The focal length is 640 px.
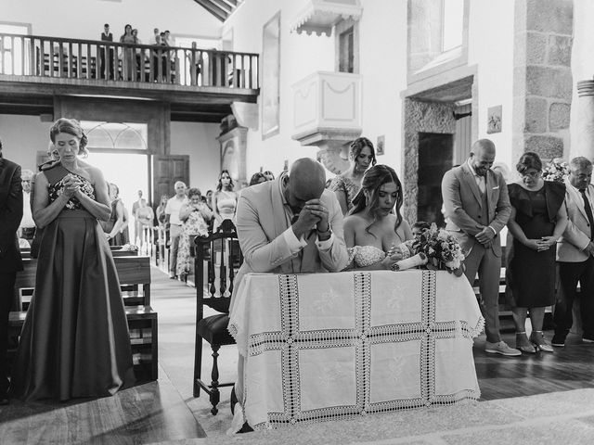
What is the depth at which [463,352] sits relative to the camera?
3062mm

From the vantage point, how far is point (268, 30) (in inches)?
570

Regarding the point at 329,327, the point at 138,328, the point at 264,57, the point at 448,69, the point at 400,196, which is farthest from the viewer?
the point at 264,57

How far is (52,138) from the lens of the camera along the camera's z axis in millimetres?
3697

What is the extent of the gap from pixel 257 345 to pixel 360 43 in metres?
8.17

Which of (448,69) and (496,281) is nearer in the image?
(496,281)

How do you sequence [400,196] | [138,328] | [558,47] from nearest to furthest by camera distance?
[400,196] < [138,328] < [558,47]

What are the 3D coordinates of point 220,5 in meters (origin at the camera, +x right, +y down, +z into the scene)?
(-2.10, -5.97, 17.52)

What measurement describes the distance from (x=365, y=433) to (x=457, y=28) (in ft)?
26.5

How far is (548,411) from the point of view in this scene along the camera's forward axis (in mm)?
2582

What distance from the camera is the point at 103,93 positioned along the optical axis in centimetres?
1452

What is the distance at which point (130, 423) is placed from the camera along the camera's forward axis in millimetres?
3230

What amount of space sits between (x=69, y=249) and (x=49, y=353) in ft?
2.01

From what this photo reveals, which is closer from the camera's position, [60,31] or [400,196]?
[400,196]

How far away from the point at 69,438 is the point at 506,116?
552cm

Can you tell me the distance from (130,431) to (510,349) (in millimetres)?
2902

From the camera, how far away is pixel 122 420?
3.27m

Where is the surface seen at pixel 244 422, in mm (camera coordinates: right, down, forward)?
(-216, 824, 2631)

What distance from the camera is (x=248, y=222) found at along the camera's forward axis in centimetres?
274

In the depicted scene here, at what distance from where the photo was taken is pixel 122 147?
53.1ft

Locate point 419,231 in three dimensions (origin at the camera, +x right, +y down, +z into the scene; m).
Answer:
(0.62, 0.04, 3.25)

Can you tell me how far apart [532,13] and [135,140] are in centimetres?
1175
